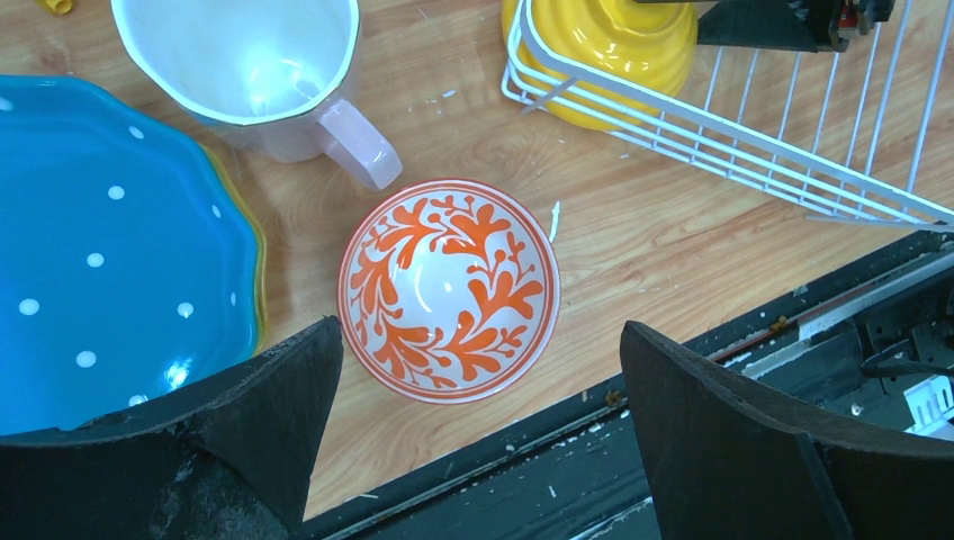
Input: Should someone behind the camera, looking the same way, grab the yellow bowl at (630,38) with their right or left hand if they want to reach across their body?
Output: left
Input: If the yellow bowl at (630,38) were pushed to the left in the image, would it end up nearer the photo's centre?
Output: yes
